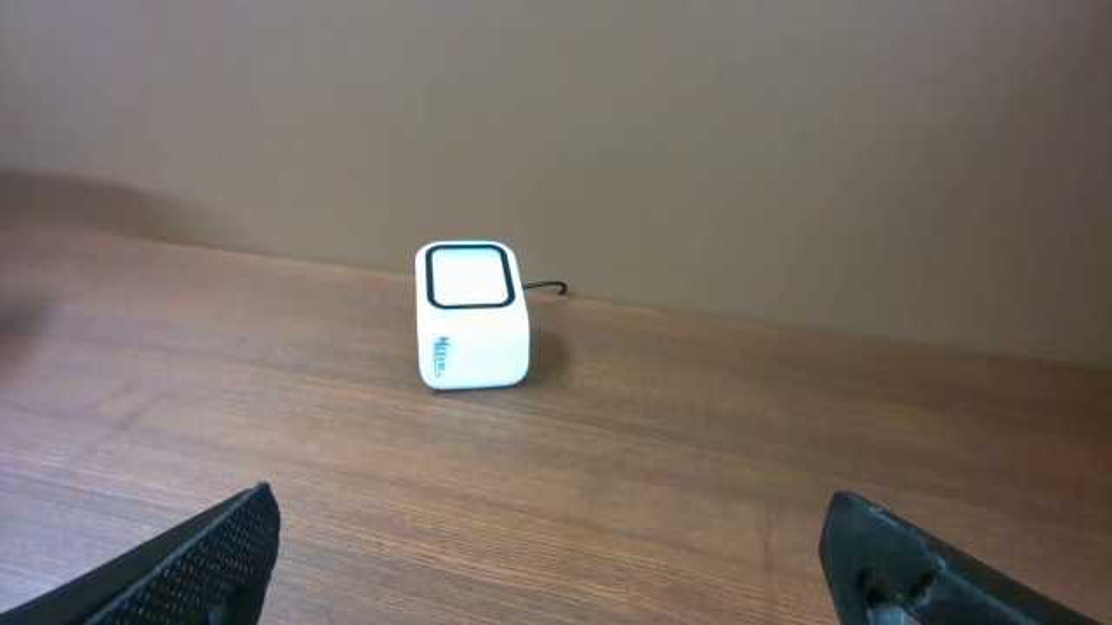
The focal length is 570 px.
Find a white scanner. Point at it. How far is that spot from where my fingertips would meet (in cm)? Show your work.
Where the fingertips would meet: pixel (549, 517), depth: about 9.5 cm
White scanner: pixel (473, 315), depth: about 44.8 cm
Forward = object depth - fingertip depth = 44.8 - 9.5 = 35.3 cm
Right of the fingertips: about -6.1 cm
Down from the fingertips: about -3.1 cm
Straight-line distance = sqrt(forward^2 + right^2 + down^2) = sqrt(35.3^2 + (-6.1)^2 + (-3.1)^2) = 36.0 cm
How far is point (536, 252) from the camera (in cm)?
63.6
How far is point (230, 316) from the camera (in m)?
0.550
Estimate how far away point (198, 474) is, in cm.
35.6
